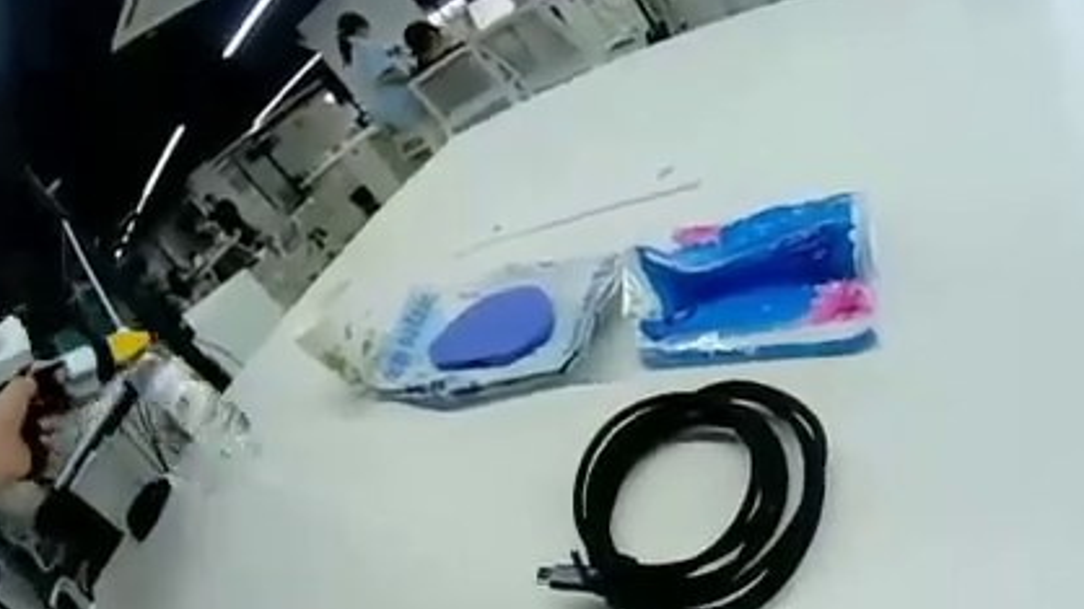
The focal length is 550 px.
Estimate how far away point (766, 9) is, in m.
0.634
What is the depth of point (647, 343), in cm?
28.1
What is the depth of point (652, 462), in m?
0.239
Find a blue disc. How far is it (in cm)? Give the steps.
Position in the image: (504, 325)
Edge pixels: (434, 361), (550, 303)
Size in pixels = sqrt((550 - 434)**2 + (361 - 303)**2) = 130 px
True size ~ 9.8 cm
Depth = focal length * true size / size in pixels = 550 * 9.8 / 130 = 41.5 cm
